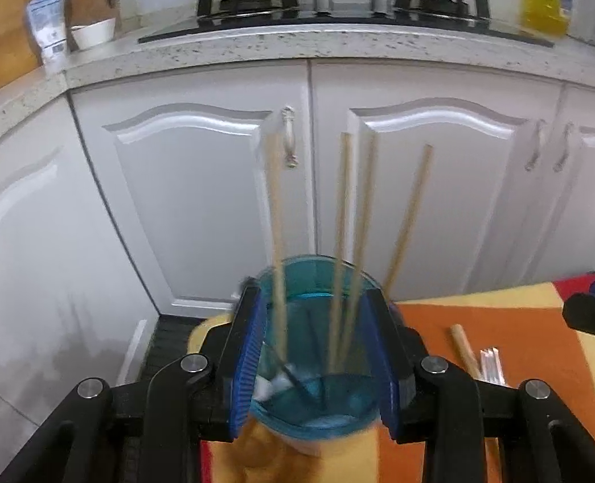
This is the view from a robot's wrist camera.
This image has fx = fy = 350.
Question: Work out whether the teal cup at column 316, row 391 or the patterned tabletop at column 516, row 317 is the more distant one.
Answer: The patterned tabletop is more distant.

Question: The surface at column 43, row 322 — depth in inches?
Answer: I'd say 19.1 inches.

Question: how far away is the surface at column 285, row 215 from the camera in this shot
(in inches)
Answer: The camera is 26.3 inches from the surface at column 285, row 215.

Question: How much further from the lens than the surface at column 311, row 440 is the surface at column 544, row 289 in inches?
Answer: Roughly 7.5 inches.

Question: Need depth of the surface at column 110, row 257 from the camera. (in inches)
Answer: The depth is 28.1 inches.

Question: From this vantage point, how far off is the surface at column 142, row 54 in inches?
Answer: About 17.6 inches from the camera.

Question: Any idea how far the teal cup at column 316, row 391 is from the patterned tabletop at column 516, row 317 in inches?
Answer: Somewhere around 10.8 inches.

